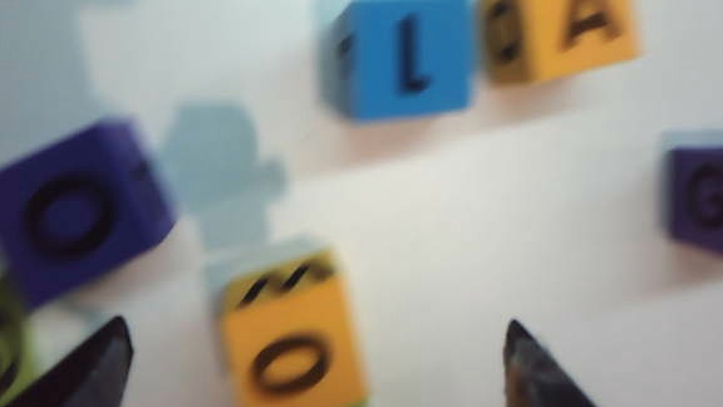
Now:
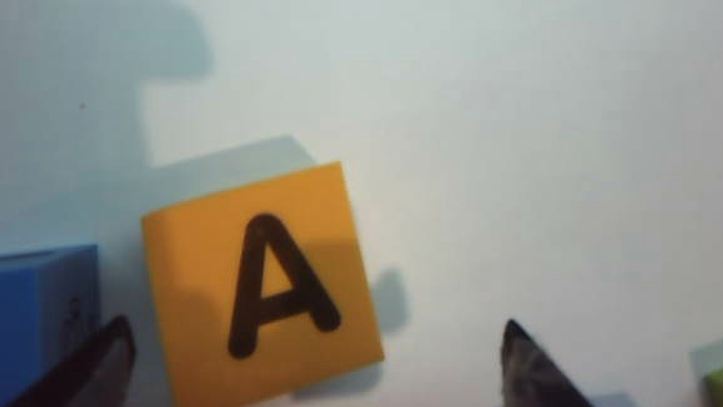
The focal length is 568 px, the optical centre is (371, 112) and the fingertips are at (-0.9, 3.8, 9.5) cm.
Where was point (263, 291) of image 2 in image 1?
[577, 16]
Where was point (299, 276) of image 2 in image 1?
[599, 7]
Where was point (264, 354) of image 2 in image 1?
[572, 53]
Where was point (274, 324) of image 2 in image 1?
[581, 35]
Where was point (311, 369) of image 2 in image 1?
[594, 63]
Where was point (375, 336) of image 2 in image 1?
[633, 46]
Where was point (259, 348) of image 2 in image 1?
[571, 49]
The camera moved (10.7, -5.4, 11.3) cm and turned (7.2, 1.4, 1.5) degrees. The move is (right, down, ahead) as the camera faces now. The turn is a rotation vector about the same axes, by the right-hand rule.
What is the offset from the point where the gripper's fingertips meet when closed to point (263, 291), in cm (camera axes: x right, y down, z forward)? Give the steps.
In image 1: (577, 16)
Lens distortion: small
Corrected for the turn = (577, 16) rotated by (-7.2, -1.4, -1.5) degrees = (557, 84)
Disparity in x = 557 - 263 = 294 px
Pixels from centre = 557 - 371 = 186 px
Depth = (focal length * move right - pixels from centre * move ahead) / disparity = (568 * 10.7 - 186 * 11.3) / 294 = (6077.6 - 2101.8) / 294 = 3975.8 / 294 = 13.5 cm
Right of the camera = (x - centre x) * depth / focal length = (263 - 371) * 13.5 / 568 = -2.6 cm
Down from the camera = (y - centre y) * depth / focal length = (291 - 112) * 13.5 / 568 = 4.3 cm
From the fingertips = (right, down, depth) - fingertips = (-2.6, 4.3, 13.5) - (-0.9, 3.8, 9.5) = (-1.7, 0.5, 4.0) cm
Between the fingers? no
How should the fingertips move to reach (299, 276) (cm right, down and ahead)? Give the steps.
In image 1: (599, 7)
Lens distortion: small
Corrected for the turn = (599, 7) rotated by (-7.2, -1.4, -1.5) degrees = (578, 75)
Disparity in x = 578 - 299 = 279 px
Pixels from centre = 578 - 371 = 207 px
Depth = (focal length * move right - pixels from centre * move ahead) / disparity = (568 * 10.7 - 207 * 11.3) / 279 = (6077.6 - 2339.1) / 279 = 3738.5 / 279 = 13.4 cm
Right of the camera = (x - centre x) * depth / focal length = (299 - 371) * 13.4 / 568 = -1.7 cm
Down from the camera = (y - centre y) * depth / focal length = (276 - 112) * 13.4 / 568 = 3.9 cm
From the fingertips = (right, down, depth) - fingertips = (-1.7, 3.9, 13.4) - (-0.9, 3.8, 9.5) = (-0.8, 0.1, 3.9) cm
Between the fingers? no
